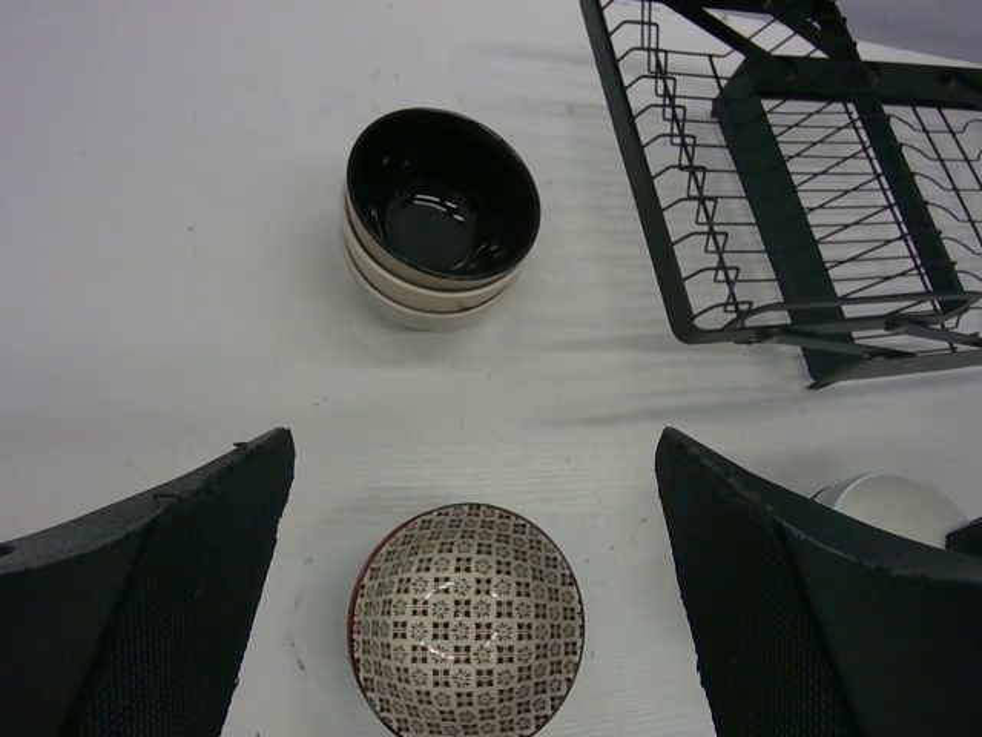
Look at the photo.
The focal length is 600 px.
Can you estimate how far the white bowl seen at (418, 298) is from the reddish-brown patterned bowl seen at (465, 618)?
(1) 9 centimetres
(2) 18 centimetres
2
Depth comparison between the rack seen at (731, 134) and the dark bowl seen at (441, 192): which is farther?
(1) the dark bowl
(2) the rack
2
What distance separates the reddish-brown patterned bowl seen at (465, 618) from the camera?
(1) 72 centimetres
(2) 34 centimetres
2
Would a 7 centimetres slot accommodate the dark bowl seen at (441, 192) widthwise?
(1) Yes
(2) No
2
